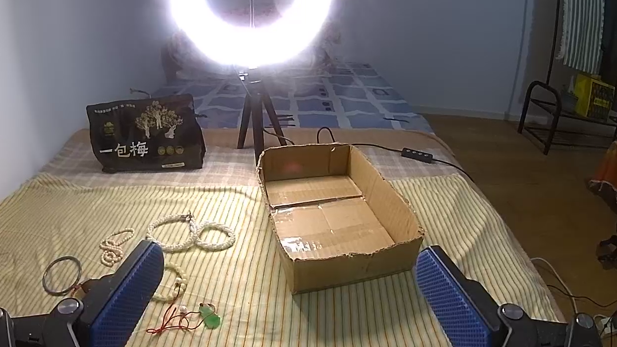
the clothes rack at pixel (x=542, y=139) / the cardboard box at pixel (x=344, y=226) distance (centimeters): 194.2
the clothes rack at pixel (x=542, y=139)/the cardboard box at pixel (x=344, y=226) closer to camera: cardboard box
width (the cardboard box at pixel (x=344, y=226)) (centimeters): 18.4
